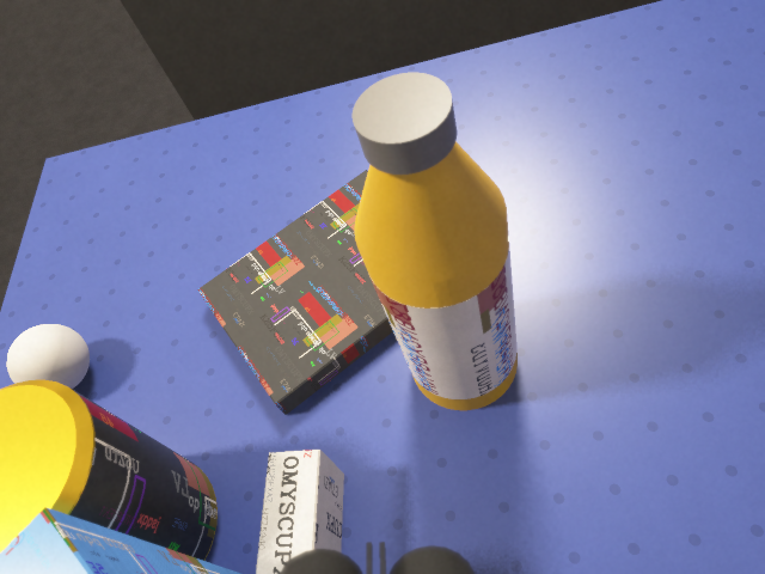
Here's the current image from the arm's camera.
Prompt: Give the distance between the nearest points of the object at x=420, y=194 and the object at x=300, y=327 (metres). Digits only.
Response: 0.011

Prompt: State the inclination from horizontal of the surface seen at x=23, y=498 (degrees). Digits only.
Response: 0

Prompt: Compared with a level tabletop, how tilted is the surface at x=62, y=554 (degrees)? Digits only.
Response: 0

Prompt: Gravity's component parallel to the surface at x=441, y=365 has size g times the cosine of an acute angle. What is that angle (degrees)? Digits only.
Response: 0

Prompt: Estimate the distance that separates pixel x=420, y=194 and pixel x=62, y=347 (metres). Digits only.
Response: 0.255

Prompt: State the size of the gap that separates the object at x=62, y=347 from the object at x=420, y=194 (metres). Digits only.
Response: 0.191

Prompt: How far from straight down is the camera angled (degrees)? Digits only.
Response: 35

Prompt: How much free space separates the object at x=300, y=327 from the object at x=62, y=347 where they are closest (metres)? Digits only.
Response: 0.072

